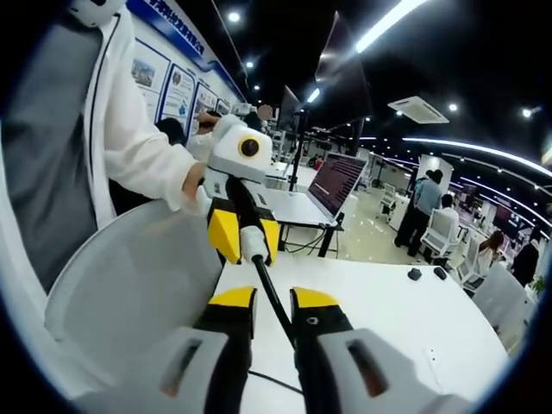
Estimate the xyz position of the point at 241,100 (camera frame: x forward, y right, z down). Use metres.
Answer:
(4.200, -0.937, -2.870)

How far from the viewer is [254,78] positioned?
3.438 metres

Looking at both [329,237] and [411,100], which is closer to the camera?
[329,237]

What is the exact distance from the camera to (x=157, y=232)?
29.5 cm

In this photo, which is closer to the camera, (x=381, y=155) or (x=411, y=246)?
(x=411, y=246)

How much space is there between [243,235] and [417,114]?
3.810 m

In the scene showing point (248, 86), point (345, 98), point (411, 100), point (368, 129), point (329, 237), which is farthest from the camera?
point (368, 129)

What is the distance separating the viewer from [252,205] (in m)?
0.194

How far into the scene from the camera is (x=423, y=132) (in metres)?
3.313

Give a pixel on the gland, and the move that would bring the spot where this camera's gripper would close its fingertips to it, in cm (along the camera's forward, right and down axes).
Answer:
(252, 244), offset (1.6, -2.3, -3.3)

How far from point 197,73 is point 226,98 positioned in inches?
57.04

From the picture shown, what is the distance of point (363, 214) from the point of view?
4.285 meters

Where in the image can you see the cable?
(272, 297)

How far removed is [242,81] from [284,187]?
3368 millimetres

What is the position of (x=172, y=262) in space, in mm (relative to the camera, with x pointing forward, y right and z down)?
(315, -211, 111)

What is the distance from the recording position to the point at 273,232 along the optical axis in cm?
16.9

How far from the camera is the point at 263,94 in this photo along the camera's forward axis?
424.1cm

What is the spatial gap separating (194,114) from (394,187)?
14.777ft

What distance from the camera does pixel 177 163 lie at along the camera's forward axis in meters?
0.270
